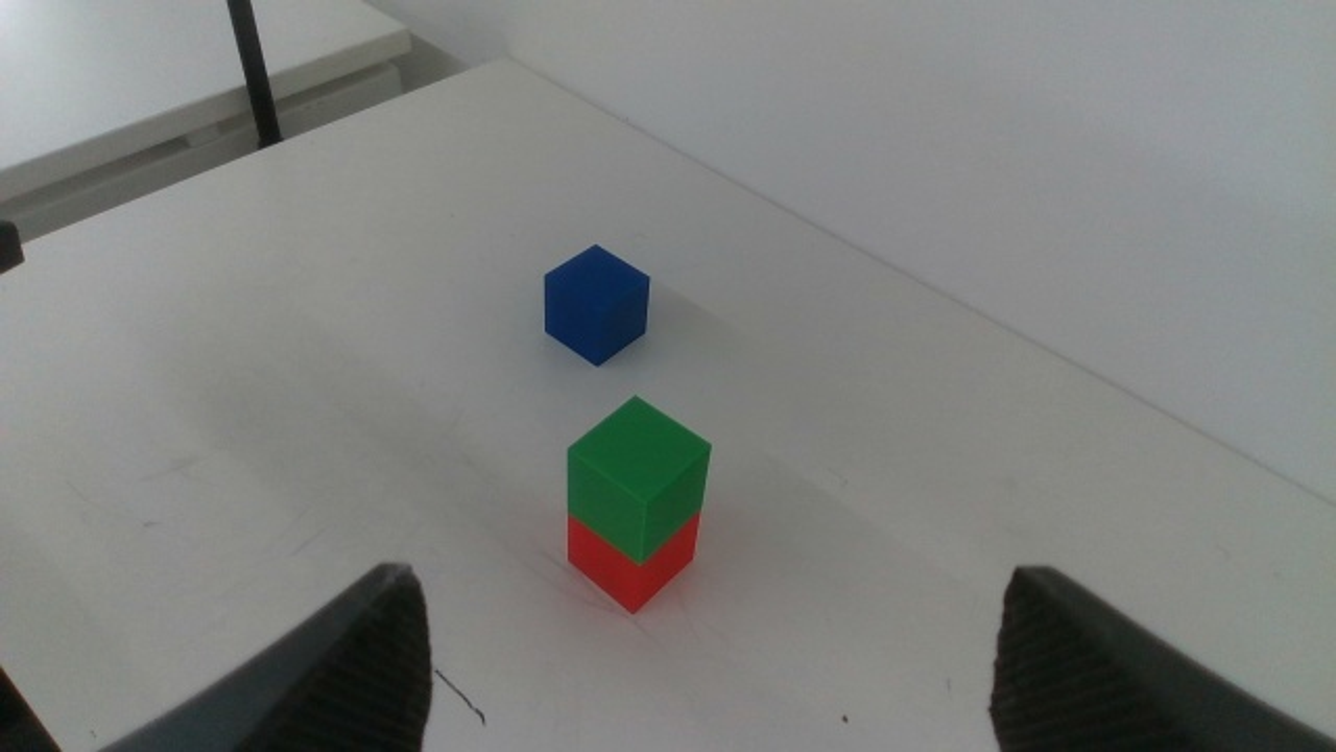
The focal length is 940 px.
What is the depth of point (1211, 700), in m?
0.08
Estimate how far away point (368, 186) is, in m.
0.75
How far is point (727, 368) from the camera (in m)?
0.64
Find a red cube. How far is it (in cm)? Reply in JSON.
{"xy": [627, 569], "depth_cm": 47.6}
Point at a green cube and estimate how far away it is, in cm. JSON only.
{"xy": [639, 479], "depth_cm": 43.6}
